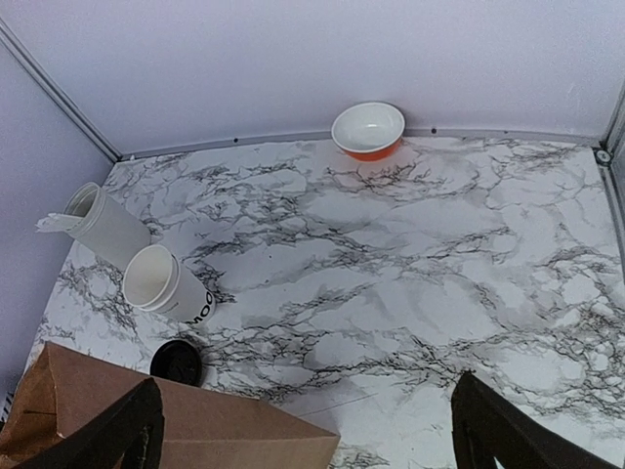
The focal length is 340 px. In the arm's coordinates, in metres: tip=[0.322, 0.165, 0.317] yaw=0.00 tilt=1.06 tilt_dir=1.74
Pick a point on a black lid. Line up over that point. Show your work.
Black lid: at (177, 362)
Where the gripper would land: (387, 417)
Error right in the image ~ -0.293 m
Error up in the image ~ 0.082 m
Image right, in the arm's axes = (cos(yaw), sin(yaw)) = (cos(0.00), sin(0.00)) = (1.000, 0.000)
Image up, in the arm's axes = (-sin(yaw), cos(yaw)) = (0.000, 1.000)
Move = error right * image right + error up * image up = -0.293 * (1.000, 0.000) + 0.082 * (0.000, 1.000) = (-0.293, 0.082) m
New position = tip + move = (0.322, 0.165) + (-0.293, 0.082) = (0.029, 0.247) m
Distance to move = sqrt((-0.293)**2 + 0.082**2) = 0.304 m
Lined up before moving (within 0.02 m)? 0.304 >= 0.02, so no
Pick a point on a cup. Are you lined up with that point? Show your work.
Cup: at (159, 285)
Where the gripper would land: (387, 417)
Error right in the image ~ -0.267 m
Error up in the image ~ 0.164 m
Image right, in the arm's axes = (cos(yaw), sin(yaw)) = (cos(0.00), sin(0.00)) = (1.000, 0.000)
Image up, in the arm's axes = (-sin(yaw), cos(yaw)) = (0.000, 1.000)
Move = error right * image right + error up * image up = -0.267 * (1.000, 0.000) + 0.164 * (0.000, 1.000) = (-0.267, 0.164) m
New position = tip + move = (0.322, 0.165) + (-0.267, 0.164) = (0.055, 0.329) m
Distance to move = sqrt((-0.267)**2 + 0.164**2) = 0.313 m
Lined up (within 0.02 m)? 0.313 >= 0.02, so no
